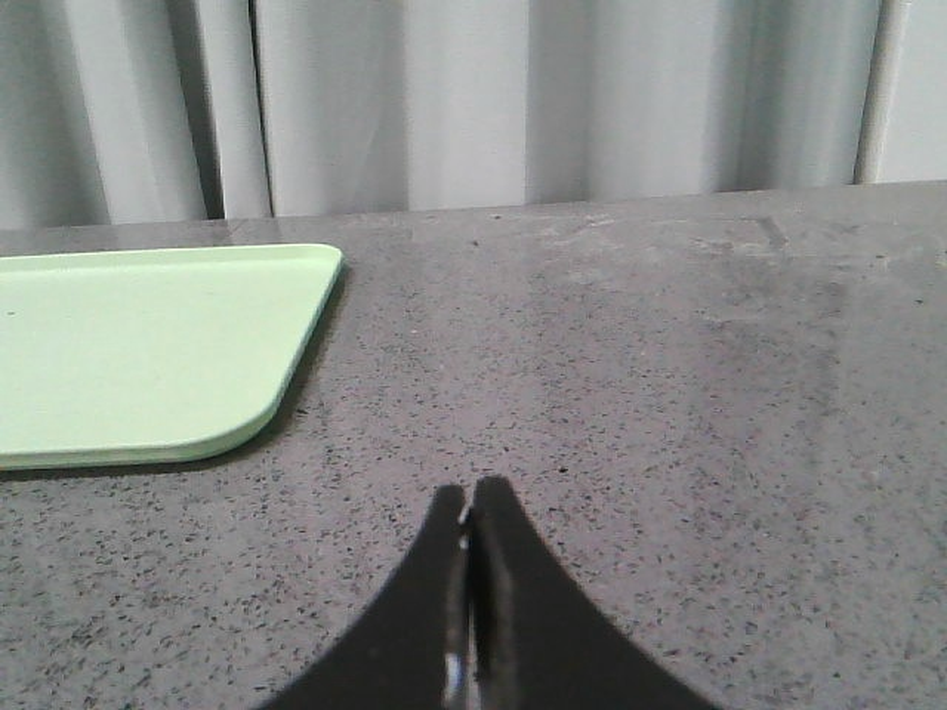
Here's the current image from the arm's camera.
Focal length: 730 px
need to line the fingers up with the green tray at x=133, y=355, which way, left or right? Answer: Left.
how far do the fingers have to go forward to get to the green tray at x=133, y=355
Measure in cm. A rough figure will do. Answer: 26 centimetres.
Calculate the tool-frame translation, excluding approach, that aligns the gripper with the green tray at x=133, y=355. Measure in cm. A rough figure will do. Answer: 18 centimetres left; 8 centimetres down.
